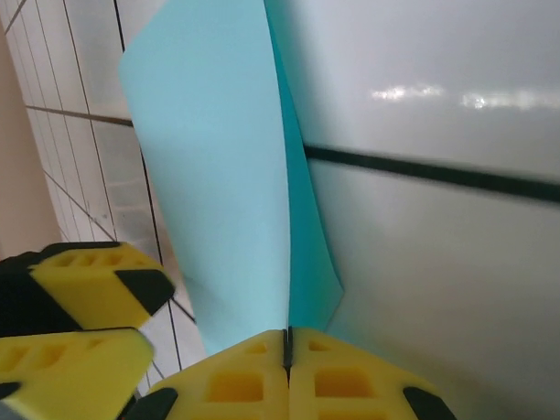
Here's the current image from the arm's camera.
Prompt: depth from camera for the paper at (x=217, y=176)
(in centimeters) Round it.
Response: The paper at (x=217, y=176) sits about 13 centimeters away.

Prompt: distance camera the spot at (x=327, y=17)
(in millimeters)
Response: 77 millimeters or so.

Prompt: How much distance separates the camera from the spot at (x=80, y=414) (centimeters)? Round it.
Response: Roughly 11 centimeters.

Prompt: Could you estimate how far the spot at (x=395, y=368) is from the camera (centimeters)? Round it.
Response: 7 centimeters from the camera.

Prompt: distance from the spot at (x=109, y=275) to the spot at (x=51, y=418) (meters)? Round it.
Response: About 0.06 meters, straight-line.

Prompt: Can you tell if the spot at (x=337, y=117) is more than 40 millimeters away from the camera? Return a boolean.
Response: True

